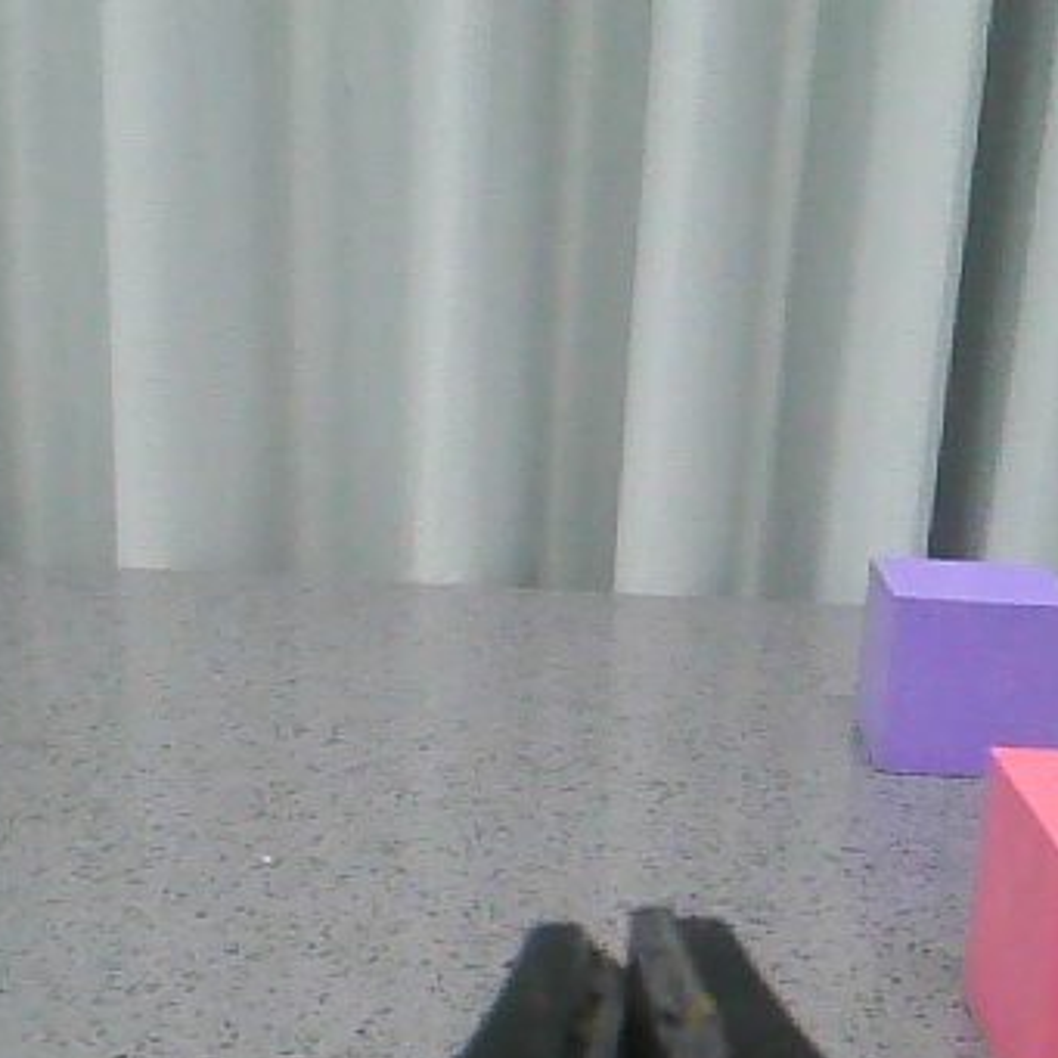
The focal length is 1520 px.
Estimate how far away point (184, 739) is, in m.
0.49
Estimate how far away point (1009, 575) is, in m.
0.52
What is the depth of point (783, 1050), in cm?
9.6
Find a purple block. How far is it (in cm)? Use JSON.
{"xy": [972, 653], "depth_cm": 48.7}
